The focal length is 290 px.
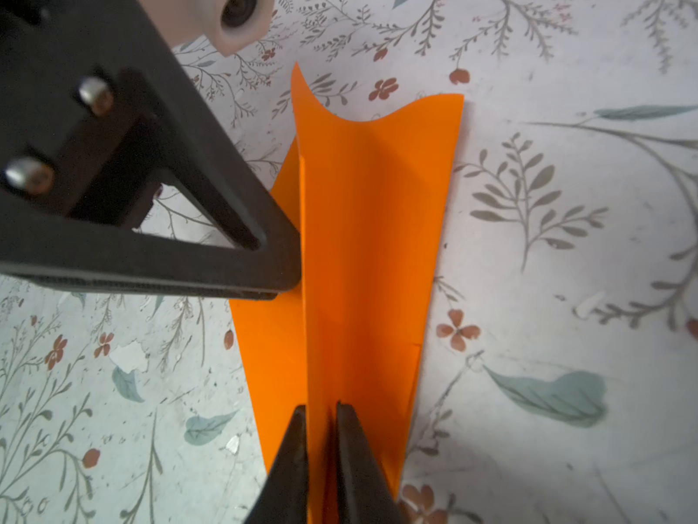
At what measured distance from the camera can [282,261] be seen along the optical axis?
87 millimetres

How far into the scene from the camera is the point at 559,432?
3.30 inches

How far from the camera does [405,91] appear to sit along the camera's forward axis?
15.8cm

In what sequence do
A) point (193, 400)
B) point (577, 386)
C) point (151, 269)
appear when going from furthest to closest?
point (193, 400) → point (577, 386) → point (151, 269)

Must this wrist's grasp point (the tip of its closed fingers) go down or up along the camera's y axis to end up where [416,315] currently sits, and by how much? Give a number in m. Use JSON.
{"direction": "up", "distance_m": 0.031}

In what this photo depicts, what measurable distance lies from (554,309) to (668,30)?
117 mm

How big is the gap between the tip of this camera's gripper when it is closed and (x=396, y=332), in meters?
0.037

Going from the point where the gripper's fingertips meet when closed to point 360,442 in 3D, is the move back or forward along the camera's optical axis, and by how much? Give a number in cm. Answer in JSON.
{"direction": "back", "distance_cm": 1.9}

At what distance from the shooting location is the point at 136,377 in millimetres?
140

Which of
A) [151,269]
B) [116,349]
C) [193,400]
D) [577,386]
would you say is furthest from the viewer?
[116,349]

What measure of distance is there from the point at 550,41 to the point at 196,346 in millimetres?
210

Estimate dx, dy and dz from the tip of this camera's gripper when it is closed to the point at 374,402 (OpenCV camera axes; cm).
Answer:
(1.7, -0.5, 0.5)

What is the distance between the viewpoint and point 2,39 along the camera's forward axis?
4.9cm

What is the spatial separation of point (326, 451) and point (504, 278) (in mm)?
77

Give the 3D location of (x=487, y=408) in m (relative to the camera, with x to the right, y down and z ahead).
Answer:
(0.040, 0.040, 0.091)

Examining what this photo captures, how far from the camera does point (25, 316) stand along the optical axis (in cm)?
20.0

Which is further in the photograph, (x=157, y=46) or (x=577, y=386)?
(x=577, y=386)

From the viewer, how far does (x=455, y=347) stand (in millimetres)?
100

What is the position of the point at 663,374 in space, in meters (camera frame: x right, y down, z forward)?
(0.080, 0.027, 0.082)

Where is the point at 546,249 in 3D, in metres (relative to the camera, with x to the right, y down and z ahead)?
(0.065, -0.004, 0.103)

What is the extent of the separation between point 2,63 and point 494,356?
5.28 inches

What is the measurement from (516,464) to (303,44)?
25.9cm

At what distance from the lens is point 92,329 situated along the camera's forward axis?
0.167m

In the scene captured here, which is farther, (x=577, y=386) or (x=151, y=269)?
(x=577, y=386)

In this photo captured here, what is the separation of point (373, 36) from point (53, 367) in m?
0.279

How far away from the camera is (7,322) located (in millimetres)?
205

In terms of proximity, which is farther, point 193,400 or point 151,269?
point 193,400
